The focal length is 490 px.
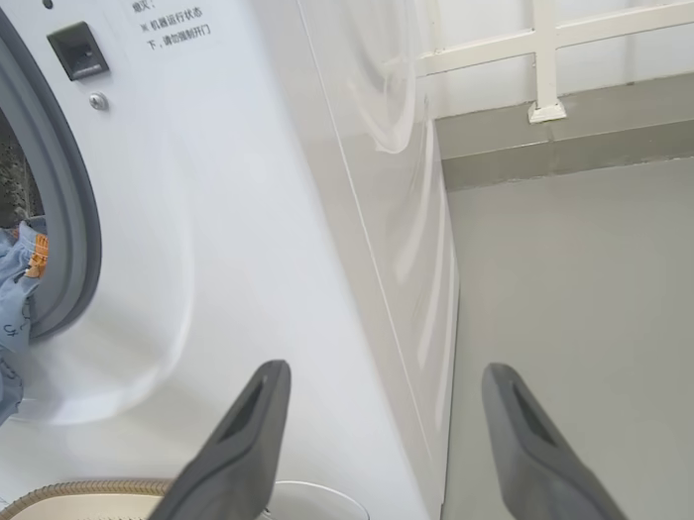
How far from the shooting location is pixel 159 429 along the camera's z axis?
391 millimetres

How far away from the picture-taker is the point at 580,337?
59.6cm

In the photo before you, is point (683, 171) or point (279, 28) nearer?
point (279, 28)

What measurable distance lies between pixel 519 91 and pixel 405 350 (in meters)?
0.841

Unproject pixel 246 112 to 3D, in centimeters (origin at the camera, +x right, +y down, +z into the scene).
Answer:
(-4.3, -6.3, 21.9)

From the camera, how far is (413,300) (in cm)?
40.6

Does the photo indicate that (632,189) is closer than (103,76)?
No

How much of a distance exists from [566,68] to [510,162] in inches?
10.33

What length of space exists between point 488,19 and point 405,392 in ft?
2.758

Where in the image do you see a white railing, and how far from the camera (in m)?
(544,31), 0.911 m

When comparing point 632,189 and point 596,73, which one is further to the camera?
point 596,73

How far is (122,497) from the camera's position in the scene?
448 millimetres

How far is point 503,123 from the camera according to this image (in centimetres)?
102.3

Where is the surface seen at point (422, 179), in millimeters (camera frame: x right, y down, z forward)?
(78, -81, 506)

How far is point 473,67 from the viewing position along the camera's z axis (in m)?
1.010

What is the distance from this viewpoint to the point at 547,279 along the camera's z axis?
70.3 cm

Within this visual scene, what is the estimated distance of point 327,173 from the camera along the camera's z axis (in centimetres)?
24.9

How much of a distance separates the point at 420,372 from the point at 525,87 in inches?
32.10
